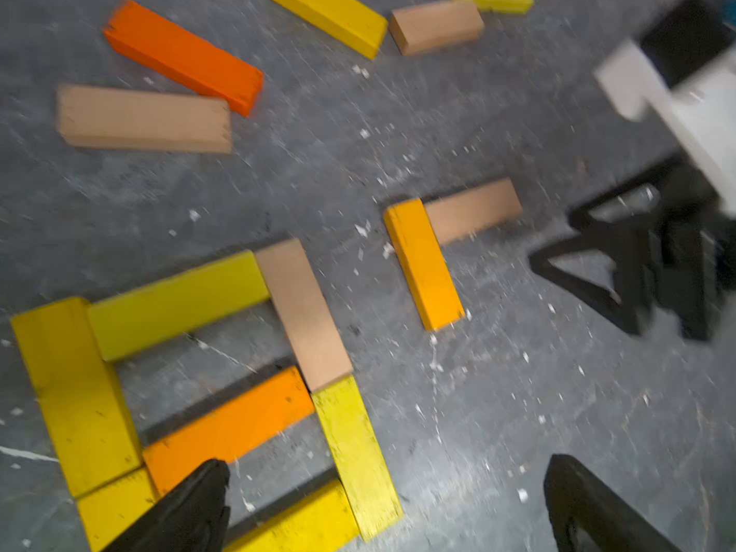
Measured left/right from the fingertips, the eight located at x=232, y=420 sits 3.5 inches to the left.
Moving straight along its axis, the tool tip reaches the level of the eight located at x=232, y=420 after 3.2 inches.
